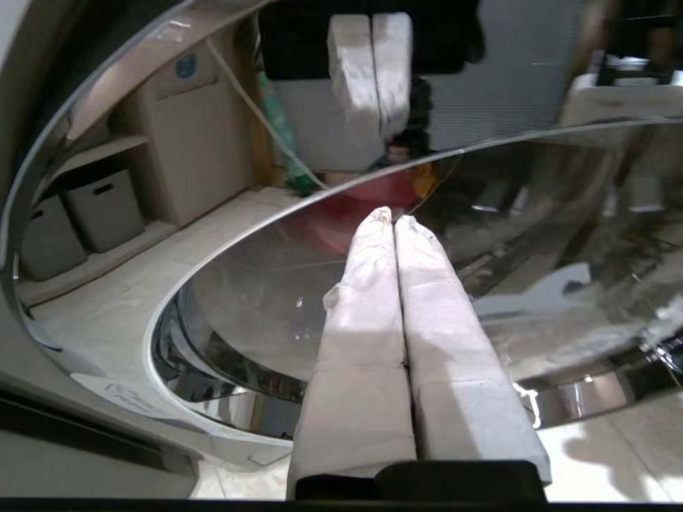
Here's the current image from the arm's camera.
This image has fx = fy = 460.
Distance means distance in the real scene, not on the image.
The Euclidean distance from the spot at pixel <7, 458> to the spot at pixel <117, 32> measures 426 millimetres.
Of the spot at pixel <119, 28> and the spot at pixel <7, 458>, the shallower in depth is the spot at pixel <119, 28>.
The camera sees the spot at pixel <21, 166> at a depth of 201 millimetres.
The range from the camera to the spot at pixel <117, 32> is 184 millimetres.
